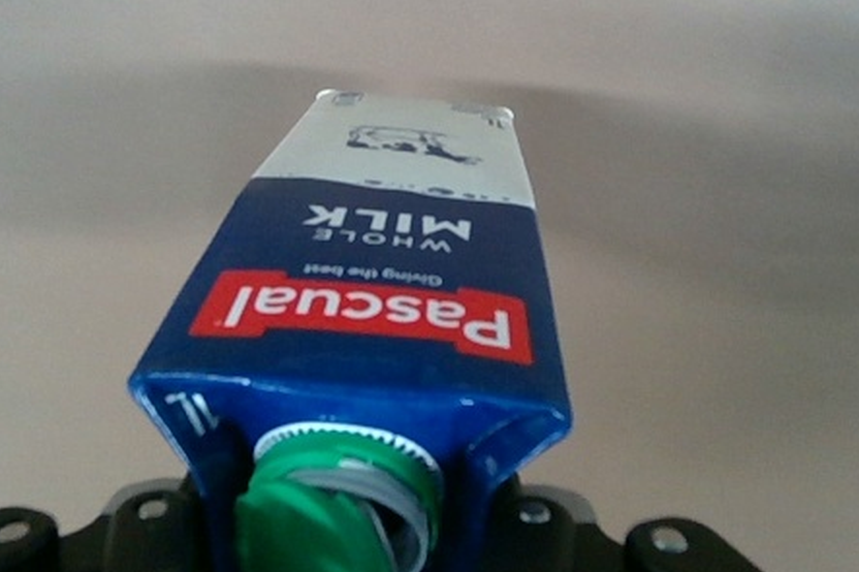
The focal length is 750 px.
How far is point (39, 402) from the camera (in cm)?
50.0
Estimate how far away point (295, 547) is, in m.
0.11
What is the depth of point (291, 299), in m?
0.14
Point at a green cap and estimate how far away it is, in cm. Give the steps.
Pixel: (322, 565)
Endpoints: (237, 537), (435, 537)
Size in the image = 435 - 237 = 198 px
Actual size ≈ 3.1 cm
Depth = focal length * actual size / size in the image = 750 * 3.1 / 198 = 11.7 cm
